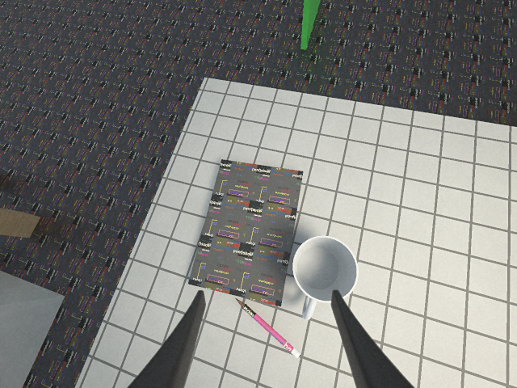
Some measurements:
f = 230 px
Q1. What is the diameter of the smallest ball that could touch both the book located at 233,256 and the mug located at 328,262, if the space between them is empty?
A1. 0.4 inches

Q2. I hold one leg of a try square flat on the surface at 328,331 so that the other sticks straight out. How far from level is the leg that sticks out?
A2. 90 deg

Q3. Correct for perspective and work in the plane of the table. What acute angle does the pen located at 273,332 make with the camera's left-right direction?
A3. 38 deg

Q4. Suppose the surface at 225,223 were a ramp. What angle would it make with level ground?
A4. 0 deg

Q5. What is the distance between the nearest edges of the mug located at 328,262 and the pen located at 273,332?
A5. 2.2 inches

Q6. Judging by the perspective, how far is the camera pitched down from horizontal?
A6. 72 deg

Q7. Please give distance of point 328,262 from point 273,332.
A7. 5.4 inches

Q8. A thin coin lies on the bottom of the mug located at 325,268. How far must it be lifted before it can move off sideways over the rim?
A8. 3.0 inches

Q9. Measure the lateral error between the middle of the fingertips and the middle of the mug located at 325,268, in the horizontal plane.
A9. 2.4 inches

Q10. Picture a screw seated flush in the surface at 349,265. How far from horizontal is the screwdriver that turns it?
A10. 4 deg

